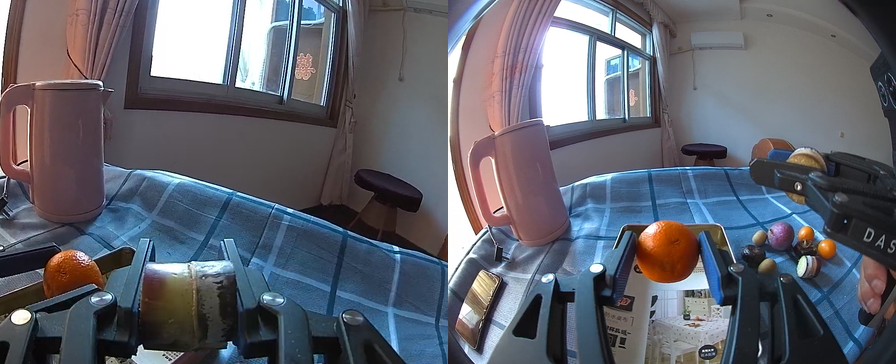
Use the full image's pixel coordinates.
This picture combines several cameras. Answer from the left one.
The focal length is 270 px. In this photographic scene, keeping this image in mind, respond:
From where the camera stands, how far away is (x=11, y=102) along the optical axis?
30.8cm

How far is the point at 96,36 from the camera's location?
2.714 feet

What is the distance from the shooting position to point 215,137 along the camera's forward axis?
1.48m

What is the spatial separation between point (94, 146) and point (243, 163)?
1.34 m

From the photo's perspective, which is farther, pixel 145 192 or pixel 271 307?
pixel 145 192

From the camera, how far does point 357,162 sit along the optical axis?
237.9 cm

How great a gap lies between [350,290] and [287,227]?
0.467ft

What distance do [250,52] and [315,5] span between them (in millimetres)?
886

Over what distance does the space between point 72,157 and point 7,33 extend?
837 mm

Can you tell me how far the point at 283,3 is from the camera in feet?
5.11

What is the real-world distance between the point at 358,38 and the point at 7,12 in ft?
7.82

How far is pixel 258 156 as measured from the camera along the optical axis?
5.752ft

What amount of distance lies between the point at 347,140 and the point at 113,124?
195.8 centimetres

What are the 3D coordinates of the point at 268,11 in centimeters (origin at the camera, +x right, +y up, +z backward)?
(33.1, 110.8, -151.6)

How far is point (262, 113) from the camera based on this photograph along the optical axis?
1.64 metres

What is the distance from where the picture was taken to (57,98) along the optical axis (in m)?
0.33

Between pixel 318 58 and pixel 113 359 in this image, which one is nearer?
pixel 113 359

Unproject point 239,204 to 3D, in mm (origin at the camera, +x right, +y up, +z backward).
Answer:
(27, -38, -453)

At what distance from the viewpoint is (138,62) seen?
106.5 cm

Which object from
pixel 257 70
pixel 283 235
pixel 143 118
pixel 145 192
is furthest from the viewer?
pixel 257 70

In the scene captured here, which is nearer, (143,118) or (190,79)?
(143,118)

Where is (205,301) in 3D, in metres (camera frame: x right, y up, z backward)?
(-0.005, -0.037, -0.077)

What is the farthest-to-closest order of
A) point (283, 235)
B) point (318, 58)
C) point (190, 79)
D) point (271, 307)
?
1. point (318, 58)
2. point (190, 79)
3. point (283, 235)
4. point (271, 307)
